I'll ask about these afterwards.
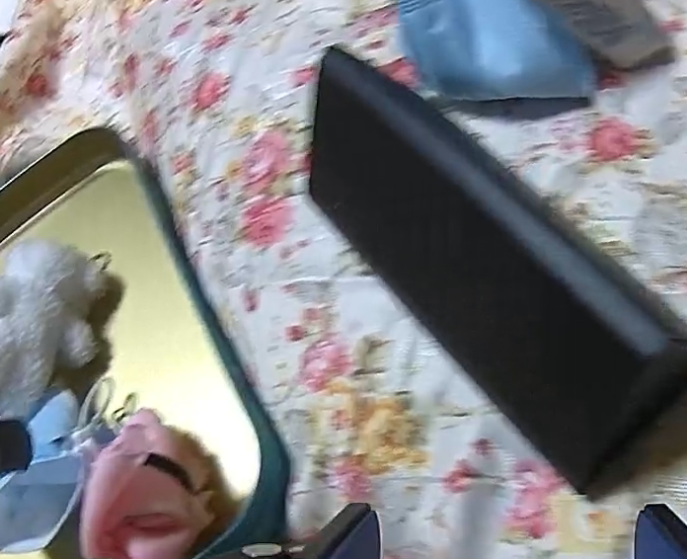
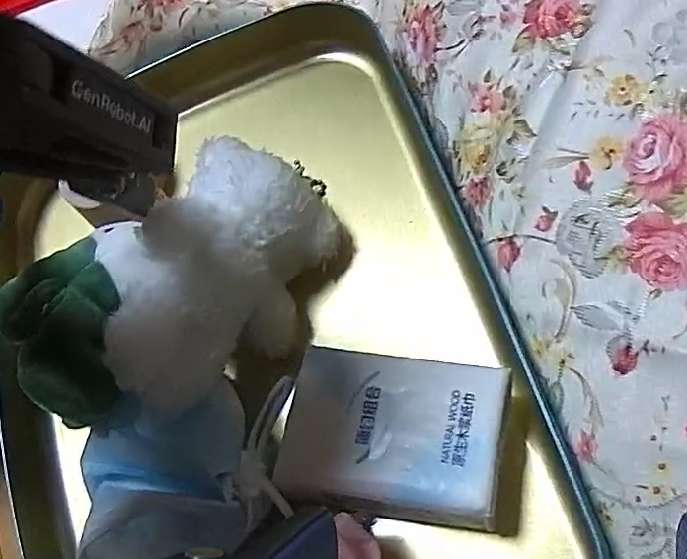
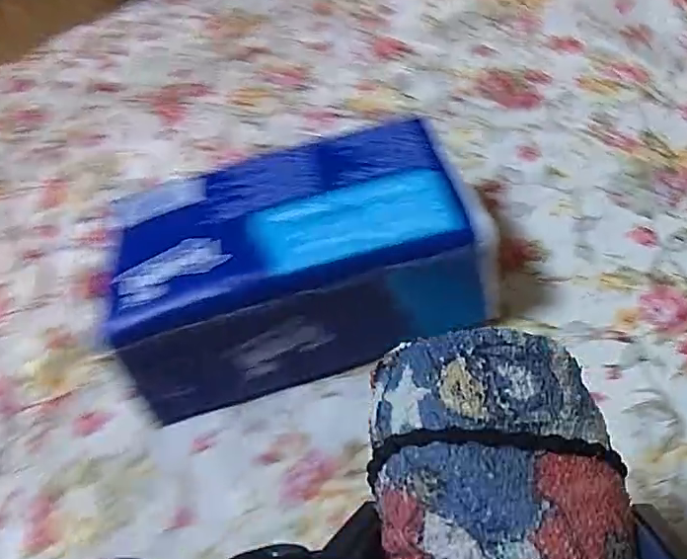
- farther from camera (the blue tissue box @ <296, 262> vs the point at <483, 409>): The blue tissue box @ <296, 262>
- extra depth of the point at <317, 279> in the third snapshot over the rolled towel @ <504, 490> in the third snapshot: 15.2 centimetres
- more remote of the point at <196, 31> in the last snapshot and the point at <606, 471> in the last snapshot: The point at <196, 31> in the last snapshot
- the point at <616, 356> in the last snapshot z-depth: 27.4 centimetres
